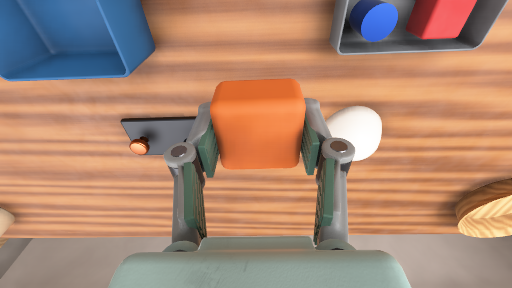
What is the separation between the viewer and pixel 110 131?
426mm

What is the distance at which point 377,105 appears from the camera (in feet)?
1.25

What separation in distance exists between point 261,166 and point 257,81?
5.0cm

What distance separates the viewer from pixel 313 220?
2.108 ft

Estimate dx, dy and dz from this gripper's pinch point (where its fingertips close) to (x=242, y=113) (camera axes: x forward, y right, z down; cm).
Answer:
(-2.9, -0.9, -0.5)

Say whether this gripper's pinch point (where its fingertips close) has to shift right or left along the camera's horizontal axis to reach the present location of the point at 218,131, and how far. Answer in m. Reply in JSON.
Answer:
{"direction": "left", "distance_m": 0.022}

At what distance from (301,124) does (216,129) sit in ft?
0.15

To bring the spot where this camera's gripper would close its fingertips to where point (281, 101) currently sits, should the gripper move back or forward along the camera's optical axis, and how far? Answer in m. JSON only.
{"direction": "back", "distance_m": 0.030}

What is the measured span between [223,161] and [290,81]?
61mm

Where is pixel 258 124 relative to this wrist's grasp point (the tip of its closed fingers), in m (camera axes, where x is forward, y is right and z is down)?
(-0.024, -0.001, 0.000)

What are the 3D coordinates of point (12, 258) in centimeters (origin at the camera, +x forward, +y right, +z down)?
(200.9, -226.9, 106.7)

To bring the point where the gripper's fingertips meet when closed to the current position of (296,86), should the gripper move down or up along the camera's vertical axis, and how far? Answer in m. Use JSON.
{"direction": "up", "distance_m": 0.021}

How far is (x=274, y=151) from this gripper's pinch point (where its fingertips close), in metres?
0.02

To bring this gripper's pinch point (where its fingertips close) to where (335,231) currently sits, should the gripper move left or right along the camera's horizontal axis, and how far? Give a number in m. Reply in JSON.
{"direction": "right", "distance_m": 0.027}

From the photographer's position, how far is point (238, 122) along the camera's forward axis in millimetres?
111

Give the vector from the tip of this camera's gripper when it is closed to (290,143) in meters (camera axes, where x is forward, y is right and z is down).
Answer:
(-0.016, 0.017, 0.010)

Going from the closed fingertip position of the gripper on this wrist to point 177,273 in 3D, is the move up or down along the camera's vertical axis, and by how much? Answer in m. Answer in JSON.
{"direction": "down", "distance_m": 0.041}

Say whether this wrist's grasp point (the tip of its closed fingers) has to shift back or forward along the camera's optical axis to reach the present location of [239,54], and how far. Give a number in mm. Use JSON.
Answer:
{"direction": "forward", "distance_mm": 189}

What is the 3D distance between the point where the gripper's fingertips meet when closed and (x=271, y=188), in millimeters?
425

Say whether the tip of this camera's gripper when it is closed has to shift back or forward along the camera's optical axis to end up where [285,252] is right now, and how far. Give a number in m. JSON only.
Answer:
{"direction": "back", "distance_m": 0.081}
